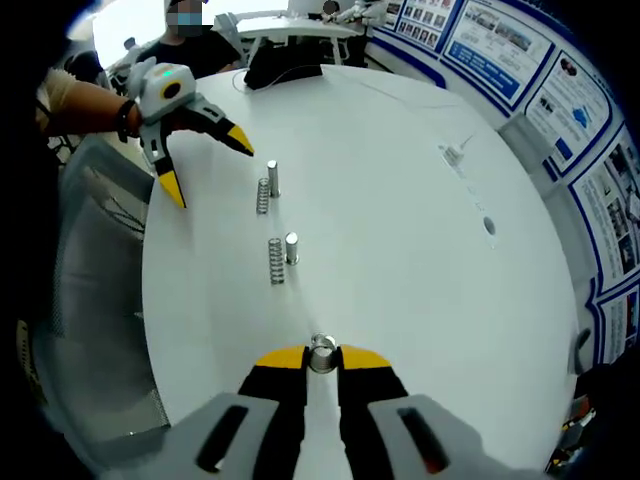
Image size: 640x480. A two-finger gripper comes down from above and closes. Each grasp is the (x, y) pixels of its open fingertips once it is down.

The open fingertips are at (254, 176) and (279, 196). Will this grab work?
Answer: Yes

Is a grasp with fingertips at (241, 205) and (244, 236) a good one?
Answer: No

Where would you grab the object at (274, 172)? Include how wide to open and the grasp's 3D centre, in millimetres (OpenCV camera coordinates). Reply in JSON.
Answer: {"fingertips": [[255, 185], [289, 174]], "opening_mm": 46, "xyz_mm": [-65, -85, 253]}

